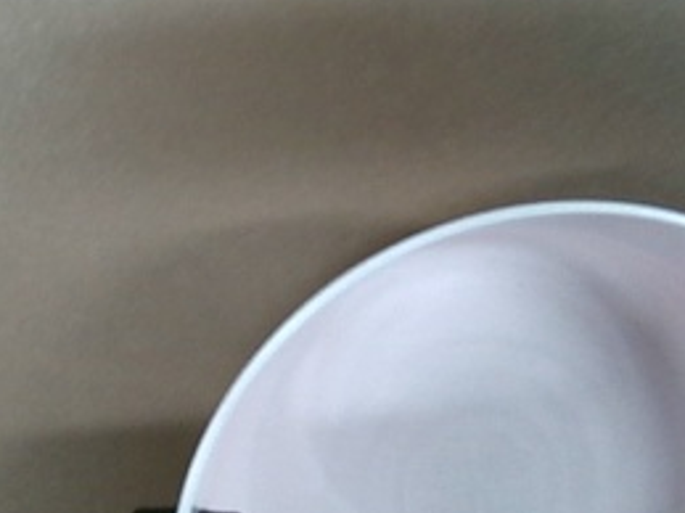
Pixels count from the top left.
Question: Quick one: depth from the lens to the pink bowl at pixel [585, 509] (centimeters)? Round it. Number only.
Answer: 20

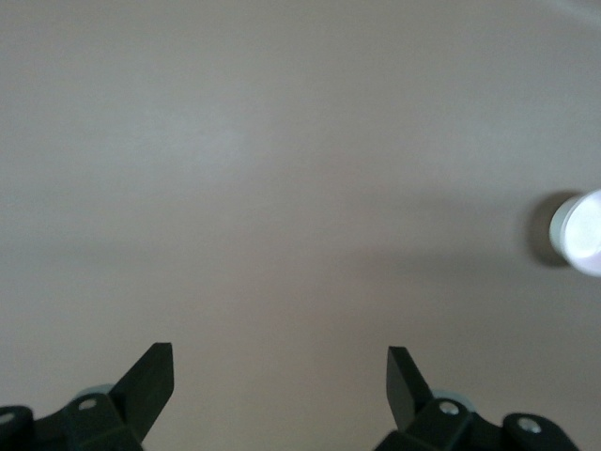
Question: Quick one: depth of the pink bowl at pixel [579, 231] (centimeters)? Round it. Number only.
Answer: 54

